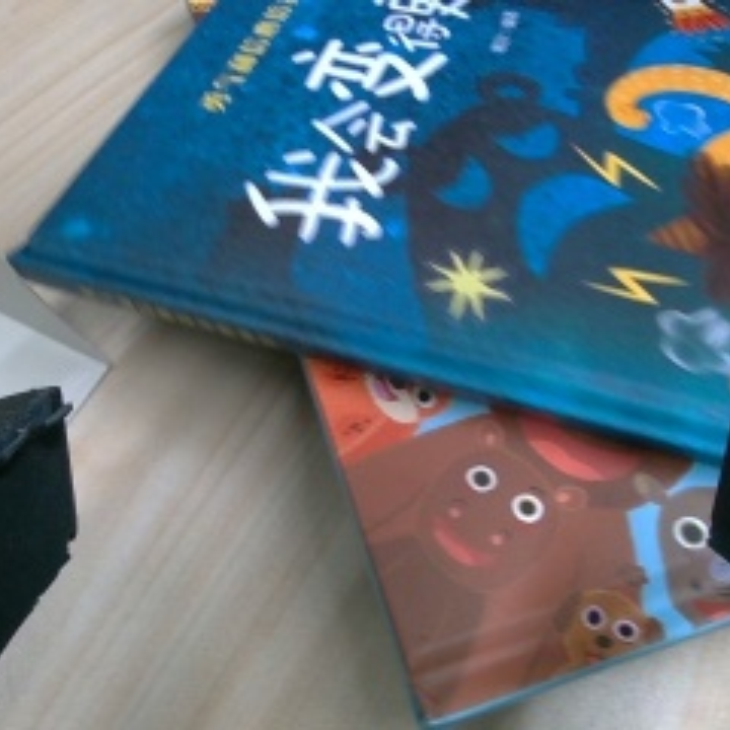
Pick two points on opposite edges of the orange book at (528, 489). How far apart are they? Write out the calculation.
Physical size ≈ 5.8 cm
Edge pixels: (365, 544), (648, 450)
Apparent size = √((648 − 365)² + (544 − 450)²) = 298 px
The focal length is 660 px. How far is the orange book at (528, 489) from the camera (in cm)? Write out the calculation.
Depth = focal length × physical size / apparent size = 660 × 5.8 / 298 = 12.8 cm
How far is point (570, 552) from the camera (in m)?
0.118
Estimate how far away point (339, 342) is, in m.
0.137
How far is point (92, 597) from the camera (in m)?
0.150
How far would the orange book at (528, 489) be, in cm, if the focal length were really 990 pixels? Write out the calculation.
Depth = focal length × physical size / apparent size = 990 × 5.8 / 298 = 19.3 cm
